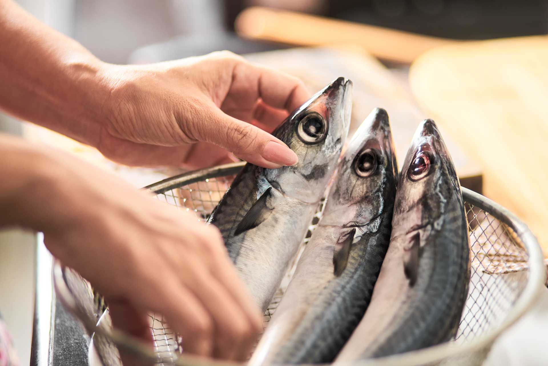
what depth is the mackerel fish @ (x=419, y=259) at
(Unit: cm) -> It's 51.4 cm away.
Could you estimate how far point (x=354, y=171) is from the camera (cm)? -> Somewhere near 61.3 cm.
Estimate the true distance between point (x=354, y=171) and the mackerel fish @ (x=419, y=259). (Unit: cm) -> The distance is about 12.6 cm.
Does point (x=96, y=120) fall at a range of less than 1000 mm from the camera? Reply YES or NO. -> YES
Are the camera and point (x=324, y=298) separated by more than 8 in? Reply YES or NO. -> YES
